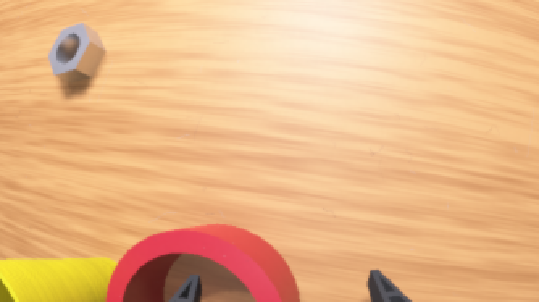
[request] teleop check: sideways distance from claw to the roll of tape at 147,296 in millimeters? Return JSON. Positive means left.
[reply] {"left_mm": 77}
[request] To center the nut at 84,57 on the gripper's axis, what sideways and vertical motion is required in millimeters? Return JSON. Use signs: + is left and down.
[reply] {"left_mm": 136, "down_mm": -93}
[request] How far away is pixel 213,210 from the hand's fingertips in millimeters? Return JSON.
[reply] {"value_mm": 66}
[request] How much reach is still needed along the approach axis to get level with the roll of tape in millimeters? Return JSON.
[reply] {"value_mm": 16}
